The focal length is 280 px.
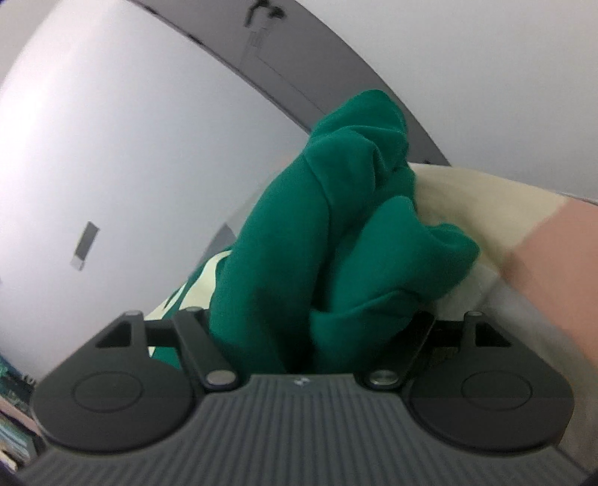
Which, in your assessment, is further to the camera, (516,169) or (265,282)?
(516,169)

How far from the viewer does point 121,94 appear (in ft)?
4.31

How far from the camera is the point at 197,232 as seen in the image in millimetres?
1674

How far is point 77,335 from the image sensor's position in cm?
151.4

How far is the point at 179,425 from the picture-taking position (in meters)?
0.04

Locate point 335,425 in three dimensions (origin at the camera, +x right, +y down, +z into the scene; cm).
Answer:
(0.6, 3.6, 4.4)

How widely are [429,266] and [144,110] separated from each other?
1.84 meters

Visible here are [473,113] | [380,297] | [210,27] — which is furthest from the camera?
[210,27]

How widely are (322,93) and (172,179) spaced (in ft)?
3.36

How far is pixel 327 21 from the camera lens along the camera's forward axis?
0.66 meters

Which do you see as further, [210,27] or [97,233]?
[97,233]

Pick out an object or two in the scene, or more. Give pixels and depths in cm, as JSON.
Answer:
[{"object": "white wall", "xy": [131, 168], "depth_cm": 145.6}]

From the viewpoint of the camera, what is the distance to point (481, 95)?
20.98 inches

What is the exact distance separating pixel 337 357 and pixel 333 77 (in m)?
1.09

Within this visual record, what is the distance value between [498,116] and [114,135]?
190.3 centimetres

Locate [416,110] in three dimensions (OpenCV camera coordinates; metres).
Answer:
(0.378, -0.414, 0.800)

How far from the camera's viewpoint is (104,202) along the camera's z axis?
1439 millimetres

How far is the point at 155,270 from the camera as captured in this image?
1636 millimetres
